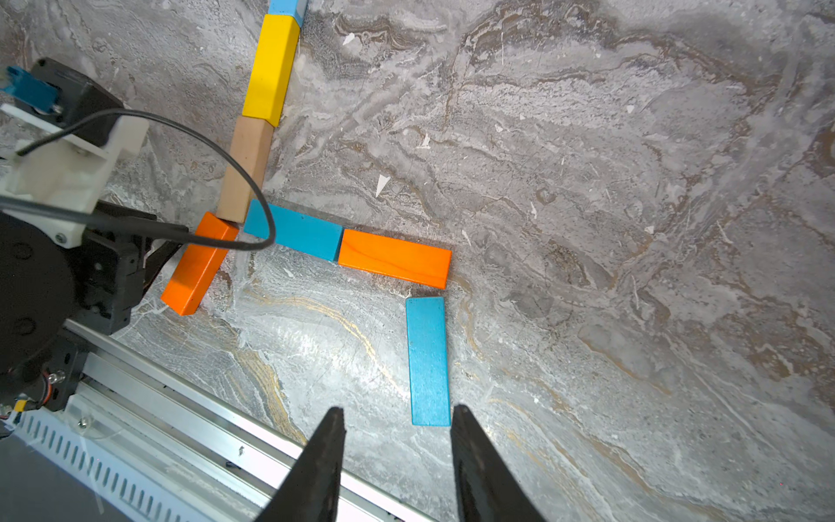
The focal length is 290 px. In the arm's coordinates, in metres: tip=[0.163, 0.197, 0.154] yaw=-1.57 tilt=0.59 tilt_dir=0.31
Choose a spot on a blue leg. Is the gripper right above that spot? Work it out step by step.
Blue leg: pixel (427, 361)
Spot straight below the gripper: (436, 346)
Error right in the image ≈ -0.007 m
Error up in the image ≈ -0.011 m
Image right, in the arm's axes = (cos(yaw), sin(yaw)) = (cos(-1.57), sin(-1.57)) = (0.001, -1.000)
Image up, in the arm's axes = (-sin(yaw), cos(yaw)) = (1.000, 0.001)
Move = error right × image right + error up × image up = -0.007 × (0.001, -1.000) + (-0.011) × (1.000, 0.001) = (-0.011, 0.007) m
New position = tip + move = (0.163, 0.197) + (-0.011, 0.007) = (0.152, 0.204) m
Length of the move = √((-0.011)² + 0.007²) = 0.013 m
Lined up (within 0.02 m)? 0.013 < 0.02, so yes
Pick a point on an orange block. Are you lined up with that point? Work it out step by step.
Orange block: pixel (198, 265)
Spot straight below the gripper: (436, 346)
Error right in the image ≈ -0.217 m
Error up in the image ≈ 0.059 m
Image right, in the arm's axes = (cos(yaw), sin(yaw)) = (cos(-1.57), sin(-1.57)) = (0.001, -1.000)
Image up, in the arm's axes = (-sin(yaw), cos(yaw)) = (1.000, 0.001)
Move = error right × image right + error up × image up = -0.217 × (0.001, -1.000) + 0.059 × (1.000, 0.001) = (0.059, 0.217) m
New position = tip + move = (0.163, 0.197) + (0.059, 0.217) = (0.222, 0.414) m
Length of the move = √(0.059² + 0.217²) = 0.225 m
Lined up (within 0.02 m)? 0.225 ≥ 0.02, so no
